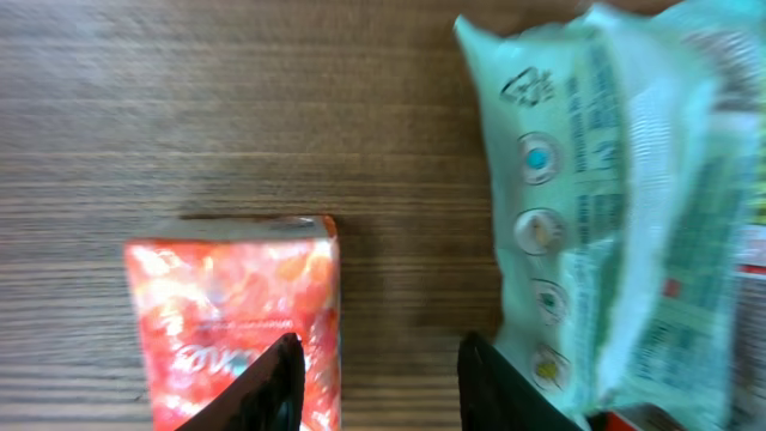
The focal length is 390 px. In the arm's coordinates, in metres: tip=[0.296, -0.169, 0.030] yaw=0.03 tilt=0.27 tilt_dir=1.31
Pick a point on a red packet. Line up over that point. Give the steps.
Red packet: pixel (232, 279)
Spot straight below the gripper: (372, 294)
Error right in the picture ≈ -0.037 m
Error up in the picture ≈ 0.015 m
Picture right, in the arm's axes = (cos(yaw), sin(yaw)) = (cos(0.03), sin(0.03)) = (1.000, 0.030)
Picture up, in the arm's axes = (-sin(yaw), cos(yaw)) = (-0.030, 1.000)
Move = error right × picture right + error up × picture up = -0.037 × (1.000, 0.030) + 0.015 × (-0.030, 1.000) = (-0.037, 0.014) m
Goal = tip + move = (0.296, -0.169) + (-0.037, 0.014) = (0.259, -0.155) m
Length of the move = √((-0.037)² + 0.014²) = 0.040 m
Lined up to begin with (within 0.02 m)? 0.040 ≥ 0.02, so no
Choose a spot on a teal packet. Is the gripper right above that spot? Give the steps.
Teal packet: pixel (594, 109)
Spot straight below the gripper: (372, 294)
Error right in the picture ≈ 0.051 m
Error up in the picture ≈ 0.059 m
Picture right, in the arm's axes = (cos(yaw), sin(yaw)) = (cos(0.03), sin(0.03)) = (1.000, 0.030)
Picture up, in the arm's axes = (-sin(yaw), cos(yaw)) = (-0.030, 1.000)
Move = error right × picture right + error up × picture up = 0.051 × (1.000, 0.030) + 0.059 × (-0.030, 1.000) = (0.049, 0.061) m
Goal = tip + move = (0.296, -0.169) + (0.049, 0.061) = (0.345, -0.108) m
Length of the move = √(0.049² + 0.061²) = 0.078 m
Lined up (within 0.02 m)? 0.078 ≥ 0.02, so no
